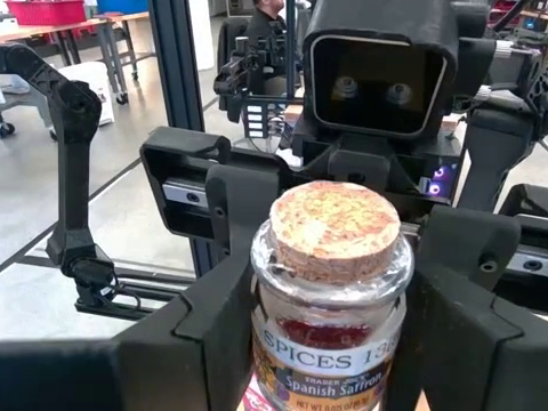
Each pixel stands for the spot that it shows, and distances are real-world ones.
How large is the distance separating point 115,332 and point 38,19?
3.225 m

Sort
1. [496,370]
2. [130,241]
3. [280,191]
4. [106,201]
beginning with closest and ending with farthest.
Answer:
[496,370], [280,191], [130,241], [106,201]

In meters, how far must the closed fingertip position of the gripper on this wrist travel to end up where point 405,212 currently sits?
0.054

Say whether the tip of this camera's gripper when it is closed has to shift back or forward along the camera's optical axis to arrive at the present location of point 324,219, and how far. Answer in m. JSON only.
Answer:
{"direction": "back", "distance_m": 0.024}

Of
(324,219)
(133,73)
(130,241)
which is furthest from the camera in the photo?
(133,73)

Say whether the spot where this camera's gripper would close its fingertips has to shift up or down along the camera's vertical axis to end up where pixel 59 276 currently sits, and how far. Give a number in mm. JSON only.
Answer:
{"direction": "down", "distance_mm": 372}

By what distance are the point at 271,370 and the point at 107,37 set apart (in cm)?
507.7

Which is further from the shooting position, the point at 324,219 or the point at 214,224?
the point at 214,224

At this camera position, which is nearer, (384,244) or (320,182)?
(384,244)

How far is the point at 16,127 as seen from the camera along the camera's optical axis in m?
4.113

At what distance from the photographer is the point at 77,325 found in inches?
70.20

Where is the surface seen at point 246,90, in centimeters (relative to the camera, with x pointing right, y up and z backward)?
(-13.5, 56.6, -183.4)

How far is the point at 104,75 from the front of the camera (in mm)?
3937

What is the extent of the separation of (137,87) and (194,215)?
5532mm

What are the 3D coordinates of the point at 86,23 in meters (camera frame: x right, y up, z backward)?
(-1.884, 1.833, -3.793)

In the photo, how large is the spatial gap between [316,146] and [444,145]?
0.173ft

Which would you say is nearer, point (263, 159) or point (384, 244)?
point (384, 244)

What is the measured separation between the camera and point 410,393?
0.313 feet

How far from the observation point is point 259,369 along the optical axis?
0.097m

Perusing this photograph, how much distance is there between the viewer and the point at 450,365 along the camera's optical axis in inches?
2.86

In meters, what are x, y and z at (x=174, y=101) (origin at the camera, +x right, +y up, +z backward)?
(-0.119, 0.125, -0.450)

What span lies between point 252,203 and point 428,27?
82 mm

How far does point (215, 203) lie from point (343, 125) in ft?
0.198

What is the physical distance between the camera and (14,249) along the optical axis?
229.9 centimetres

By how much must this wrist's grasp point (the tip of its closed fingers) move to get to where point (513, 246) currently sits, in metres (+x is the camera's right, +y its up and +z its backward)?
(0.062, 0.004, -0.009)

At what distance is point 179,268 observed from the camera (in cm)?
211.0

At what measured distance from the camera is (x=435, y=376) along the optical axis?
0.260ft
